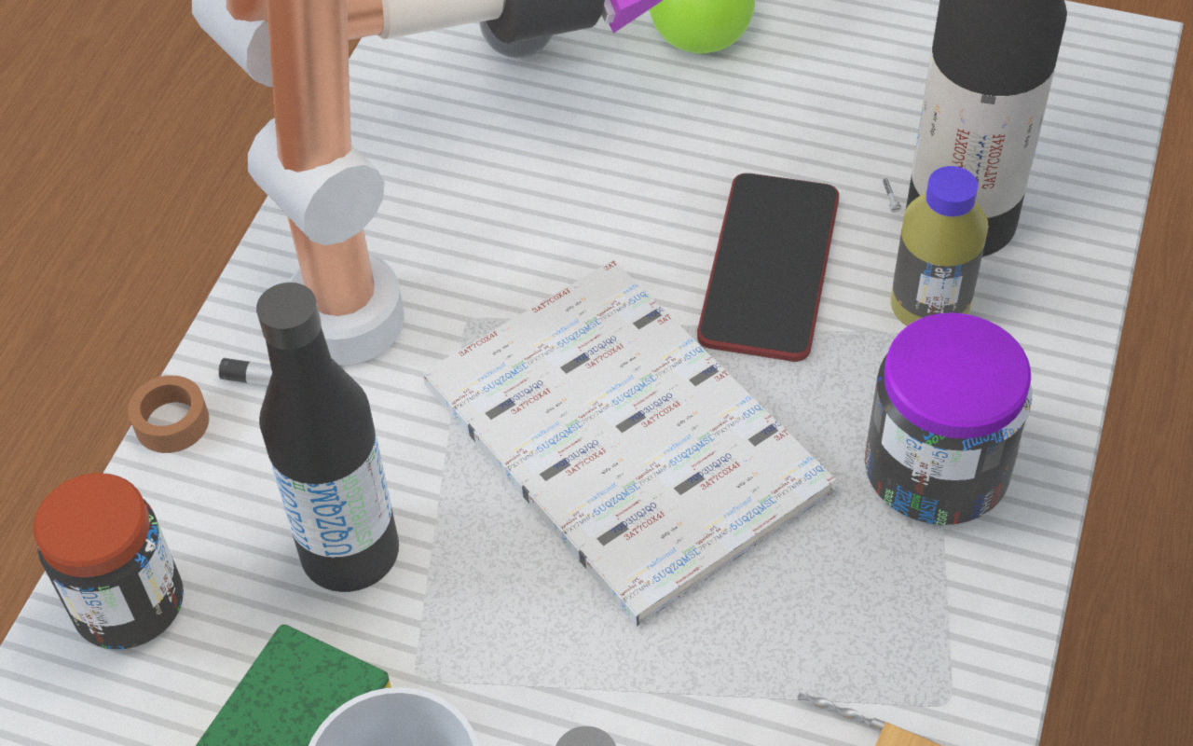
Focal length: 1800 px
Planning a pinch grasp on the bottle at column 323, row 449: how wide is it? 2.3 inches.
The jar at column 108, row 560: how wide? 2.5 inches.
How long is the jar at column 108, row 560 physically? 4.2 inches.
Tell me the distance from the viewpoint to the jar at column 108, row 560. 38.2 inches.
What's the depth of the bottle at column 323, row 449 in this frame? 37.4 inches.
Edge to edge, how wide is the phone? 2.9 inches.
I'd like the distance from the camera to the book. 43.5 inches.
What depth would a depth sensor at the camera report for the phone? 47.0 inches.
